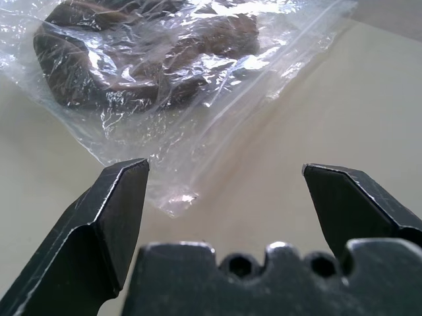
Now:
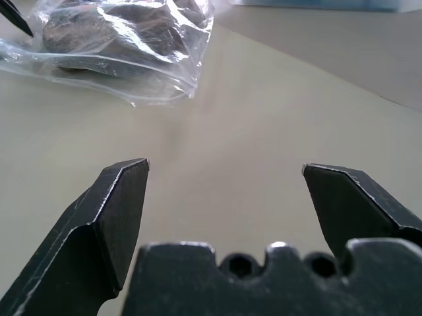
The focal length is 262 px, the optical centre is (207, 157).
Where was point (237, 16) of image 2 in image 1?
out of view
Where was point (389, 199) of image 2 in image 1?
on the gripper
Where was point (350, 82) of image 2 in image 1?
[410, 36]
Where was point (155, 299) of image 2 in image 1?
on the gripper
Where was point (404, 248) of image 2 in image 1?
on the gripper
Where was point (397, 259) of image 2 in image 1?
on the gripper
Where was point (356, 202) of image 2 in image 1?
on the gripper
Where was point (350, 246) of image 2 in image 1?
on the gripper
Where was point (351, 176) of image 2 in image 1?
on the gripper
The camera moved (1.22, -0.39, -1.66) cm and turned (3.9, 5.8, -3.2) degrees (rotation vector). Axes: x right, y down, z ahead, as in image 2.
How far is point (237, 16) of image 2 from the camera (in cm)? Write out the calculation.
Match in image 1: out of view, so can't triangulate
Estimated depth: about 38.9 cm
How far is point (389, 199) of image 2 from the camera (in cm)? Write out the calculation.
Match in image 1: it moves with the camera, so can't triangulate
Estimated depth: about 6.5 cm
